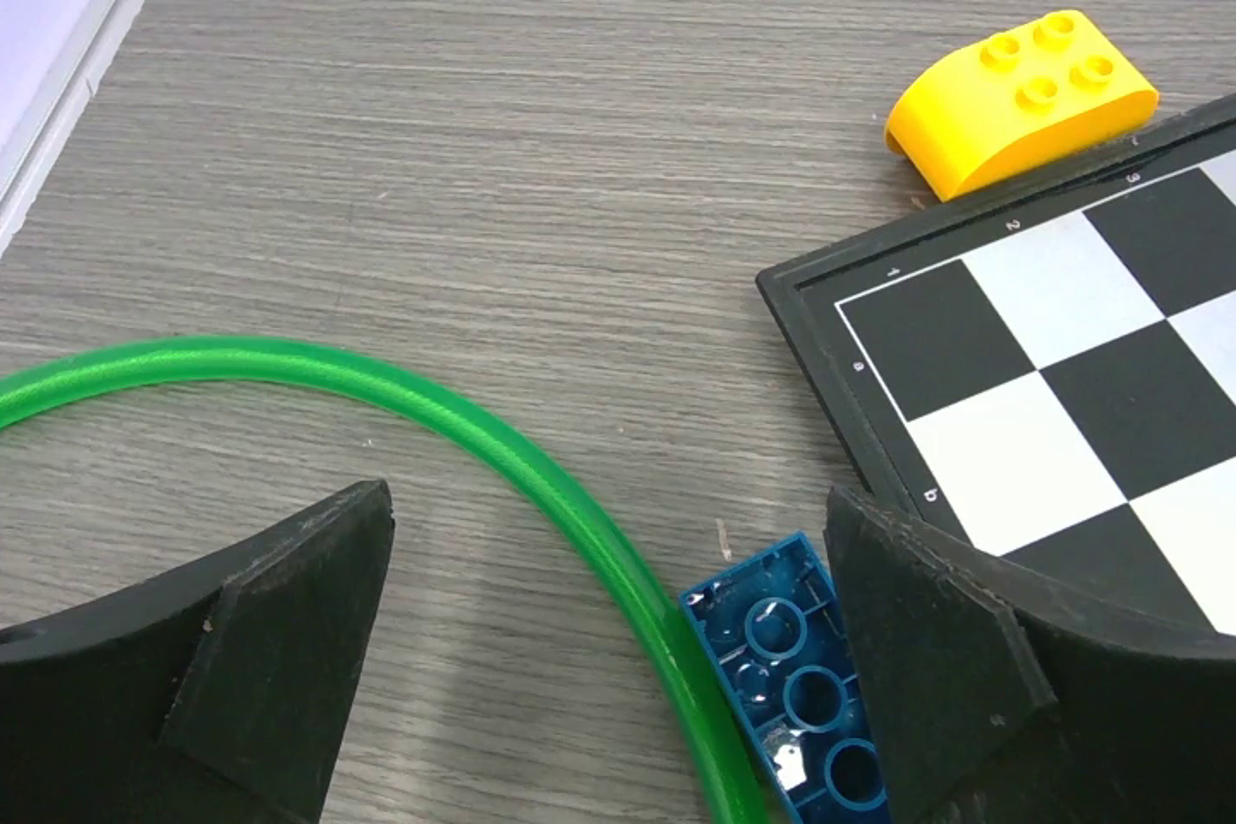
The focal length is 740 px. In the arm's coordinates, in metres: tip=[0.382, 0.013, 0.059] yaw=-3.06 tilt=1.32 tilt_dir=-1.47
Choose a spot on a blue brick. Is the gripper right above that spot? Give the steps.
Blue brick: at (764, 618)
Where the gripper would land: (620, 551)
Offset right in the image ≈ 0.033 m
Offset up in the image ≈ -0.019 m
Image right, in the arm's axes = (cos(yaw), sin(yaw)) = (cos(-3.06), sin(-3.06)) = (-0.997, -0.082)
Image up, in the arm's axes = (-sin(yaw), cos(yaw)) = (0.082, -0.997)
Move = offset right × image right + offset up × image up = 0.033 × (-0.997, -0.082) + (-0.019) × (0.082, -0.997) = (-0.034, 0.016) m
Target = tip + move = (0.382, 0.013) + (-0.034, 0.016) = (0.348, 0.029) m
Distance to move = √((-0.034)² + 0.016²) = 0.038 m
Lined up (within 0.02 m)? 0.038 ≥ 0.02, so no
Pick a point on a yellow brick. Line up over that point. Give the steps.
Yellow brick: at (1037, 93)
Where the gripper would land: (620, 551)
Offset right in the image ≈ 0.110 m
Offset up in the image ≈ 0.107 m
Image right, in the arm's axes = (cos(yaw), sin(yaw)) = (cos(-3.06), sin(-3.06)) = (-0.997, -0.082)
Image up, in the arm's axes = (-sin(yaw), cos(yaw)) = (0.082, -0.997)
Move = offset right × image right + offset up × image up = 0.110 × (-0.997, -0.082) + 0.107 × (0.082, -0.997) = (-0.101, -0.116) m
Target = tip + move = (0.382, 0.013) + (-0.101, -0.116) = (0.281, -0.103) m
Distance to move = √((-0.101)² + (-0.116)²) = 0.154 m
Already lined up (within 0.02 m)? 0.154 ≥ 0.02, so no
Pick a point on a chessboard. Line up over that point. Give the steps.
Chessboard: at (1068, 342)
Where the gripper would land: (620, 551)
Offset right in the image ≈ 0.111 m
Offset up in the image ≈ 0.044 m
Image right, in the arm's axes = (cos(yaw), sin(yaw)) = (cos(-3.06), sin(-3.06)) = (-0.997, -0.082)
Image up, in the arm's axes = (-sin(yaw), cos(yaw)) = (0.082, -0.997)
Move = offset right × image right + offset up × image up = 0.111 × (-0.997, -0.082) + 0.044 × (0.082, -0.997) = (-0.107, -0.053) m
Target = tip + move = (0.382, 0.013) + (-0.107, -0.053) = (0.275, -0.040) m
Distance to move = √((-0.107)² + (-0.053)²) = 0.119 m
Already lined up (within 0.02 m)? 0.119 ≥ 0.02, so no
